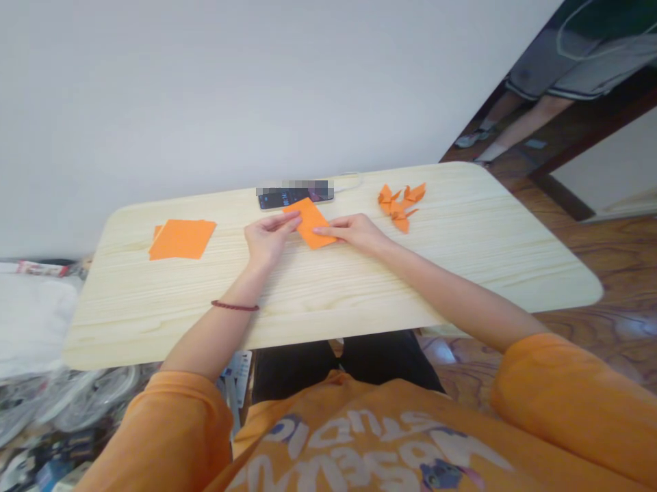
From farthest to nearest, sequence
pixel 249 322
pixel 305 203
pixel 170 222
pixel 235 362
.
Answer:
pixel 235 362, pixel 170 222, pixel 305 203, pixel 249 322

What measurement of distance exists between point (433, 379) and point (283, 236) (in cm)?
45.1

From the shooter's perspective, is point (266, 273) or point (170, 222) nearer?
point (266, 273)

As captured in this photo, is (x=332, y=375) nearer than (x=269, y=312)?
No

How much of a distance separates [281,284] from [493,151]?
63.93 inches

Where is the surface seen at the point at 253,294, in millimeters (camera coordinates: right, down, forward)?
(-103, 89, 288)

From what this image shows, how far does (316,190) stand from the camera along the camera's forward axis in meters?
0.425

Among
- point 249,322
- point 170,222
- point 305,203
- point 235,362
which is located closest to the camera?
point 249,322

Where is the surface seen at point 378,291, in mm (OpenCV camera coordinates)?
(70, 87, 328)

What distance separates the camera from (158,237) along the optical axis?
373 millimetres

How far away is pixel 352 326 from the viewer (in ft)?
1.011

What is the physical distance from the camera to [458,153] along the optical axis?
166.9 cm

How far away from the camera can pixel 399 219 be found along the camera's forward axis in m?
0.408

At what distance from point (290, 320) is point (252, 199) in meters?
0.309

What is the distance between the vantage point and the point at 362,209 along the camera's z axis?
43.5 cm

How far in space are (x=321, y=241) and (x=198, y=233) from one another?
235 millimetres

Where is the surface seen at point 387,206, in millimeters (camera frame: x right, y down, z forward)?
(105, -98, 421)

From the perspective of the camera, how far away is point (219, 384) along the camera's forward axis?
68.5 cm

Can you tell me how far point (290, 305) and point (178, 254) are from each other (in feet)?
0.771

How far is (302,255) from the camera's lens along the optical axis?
1.195 ft

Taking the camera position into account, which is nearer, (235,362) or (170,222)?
(170,222)

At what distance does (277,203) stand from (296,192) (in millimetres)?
49

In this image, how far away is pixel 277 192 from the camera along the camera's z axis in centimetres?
42.6
